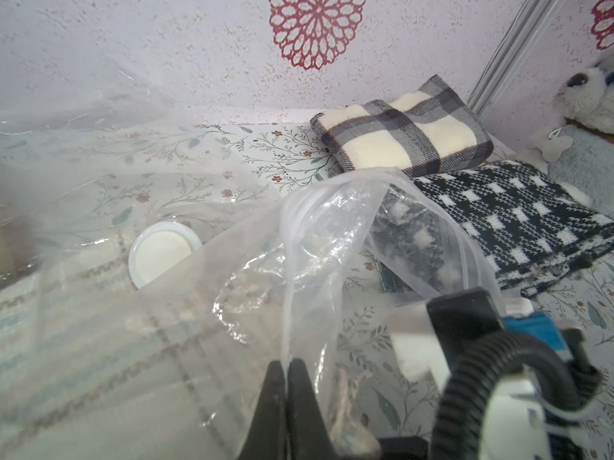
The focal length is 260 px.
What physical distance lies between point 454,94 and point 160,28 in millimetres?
482

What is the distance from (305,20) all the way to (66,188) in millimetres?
428

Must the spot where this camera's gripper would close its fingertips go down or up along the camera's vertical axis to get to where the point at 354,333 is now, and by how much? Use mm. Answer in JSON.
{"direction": "down", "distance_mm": 43}

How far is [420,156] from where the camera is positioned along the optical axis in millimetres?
377

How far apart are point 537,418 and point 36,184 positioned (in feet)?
1.571

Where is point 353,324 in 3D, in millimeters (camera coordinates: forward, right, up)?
(253, 44, -86)

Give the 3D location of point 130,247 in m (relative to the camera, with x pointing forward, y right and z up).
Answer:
(0.270, -0.192, -0.018)

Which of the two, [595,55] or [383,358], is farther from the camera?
[595,55]

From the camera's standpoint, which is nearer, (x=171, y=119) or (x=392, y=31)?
(x=171, y=119)

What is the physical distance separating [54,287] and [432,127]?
20.13 inches

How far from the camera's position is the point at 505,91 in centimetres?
60.7

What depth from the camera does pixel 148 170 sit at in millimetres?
353

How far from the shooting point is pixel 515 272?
27.9 cm

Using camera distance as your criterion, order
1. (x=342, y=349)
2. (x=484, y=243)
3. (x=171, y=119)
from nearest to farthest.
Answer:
(x=342, y=349) < (x=484, y=243) < (x=171, y=119)

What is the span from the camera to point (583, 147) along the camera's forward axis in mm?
365

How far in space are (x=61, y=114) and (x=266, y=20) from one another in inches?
14.05

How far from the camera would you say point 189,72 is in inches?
16.46

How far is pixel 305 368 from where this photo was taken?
8.6cm

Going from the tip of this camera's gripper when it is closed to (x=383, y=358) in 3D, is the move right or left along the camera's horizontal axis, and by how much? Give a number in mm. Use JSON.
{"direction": "right", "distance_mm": 74}

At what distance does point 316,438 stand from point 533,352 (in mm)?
74

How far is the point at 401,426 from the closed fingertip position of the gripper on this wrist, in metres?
0.170

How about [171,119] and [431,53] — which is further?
[431,53]

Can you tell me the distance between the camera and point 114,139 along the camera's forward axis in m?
0.384

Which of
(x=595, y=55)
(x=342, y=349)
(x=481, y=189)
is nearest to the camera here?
(x=342, y=349)

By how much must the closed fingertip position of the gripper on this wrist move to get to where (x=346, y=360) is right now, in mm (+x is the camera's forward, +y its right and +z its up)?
(136, 39, -59)

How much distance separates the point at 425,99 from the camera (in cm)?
45.5

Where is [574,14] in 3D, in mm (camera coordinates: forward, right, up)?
(492, 484, 366)
